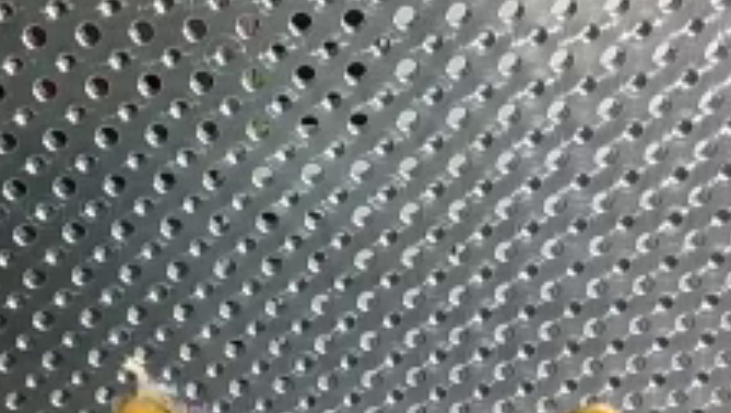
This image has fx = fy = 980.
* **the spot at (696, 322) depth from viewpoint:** 438 millimetres
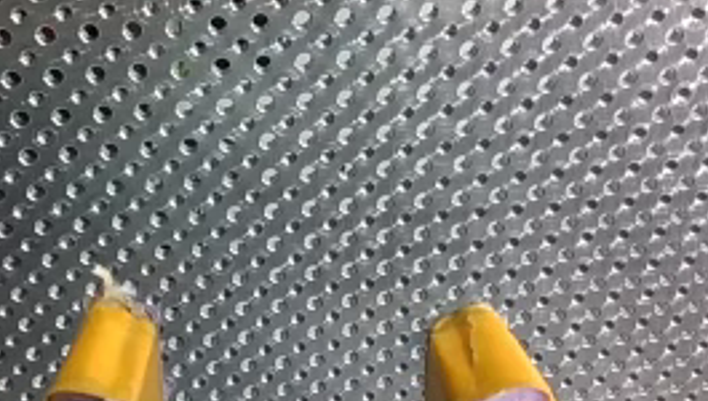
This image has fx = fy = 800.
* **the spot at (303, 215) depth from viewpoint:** 426 millimetres
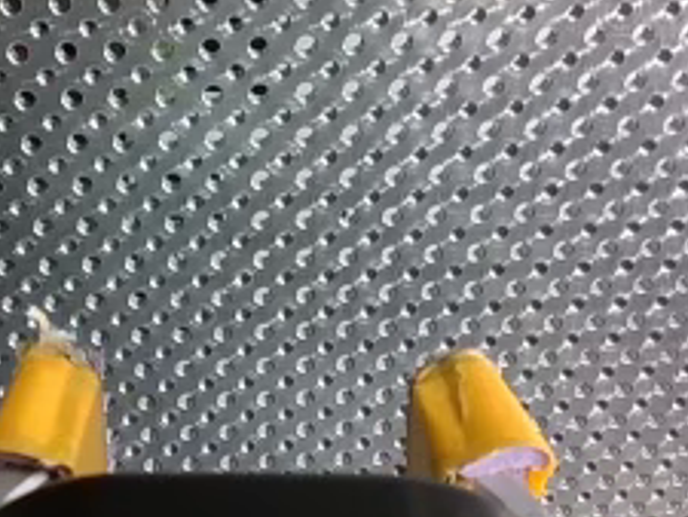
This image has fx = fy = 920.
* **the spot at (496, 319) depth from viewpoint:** 458 millimetres
